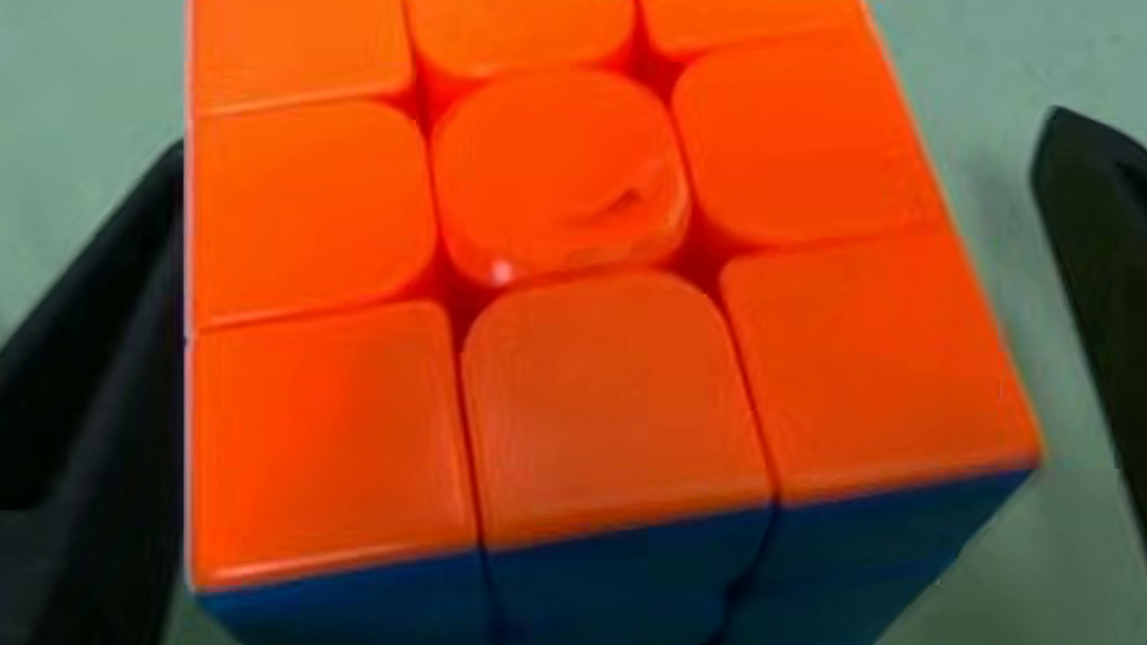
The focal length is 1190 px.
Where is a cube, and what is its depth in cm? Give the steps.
Location: (551, 264)
Edge pixels: (187, 363), (965, 258)
Size in pixels = sqrt((965 - 187)^2 + (363 - 258)^2) = 785 px
True size ≈ 5.4 cm
Distance from the camera = focal length * true size / size in pixels = 1190 * 5.4 / 785 = 8.2 cm
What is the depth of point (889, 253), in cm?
8.3
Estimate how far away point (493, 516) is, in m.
0.07
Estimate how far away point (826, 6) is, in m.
0.10
